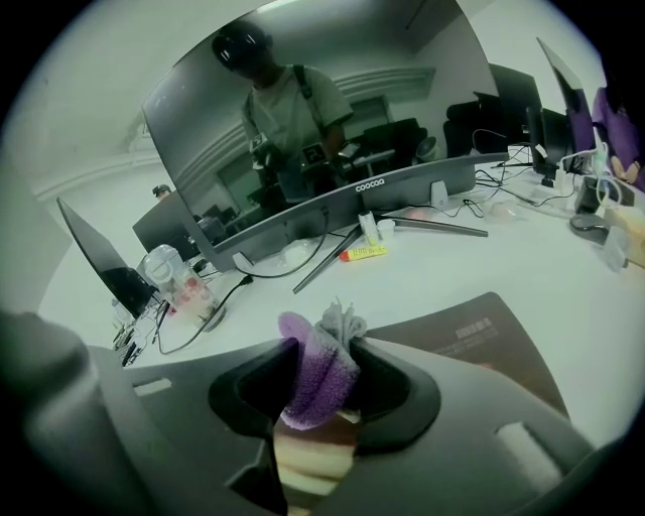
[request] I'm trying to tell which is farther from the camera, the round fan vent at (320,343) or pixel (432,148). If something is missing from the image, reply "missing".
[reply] missing
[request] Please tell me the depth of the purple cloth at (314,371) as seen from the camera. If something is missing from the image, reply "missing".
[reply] 8.1 cm.
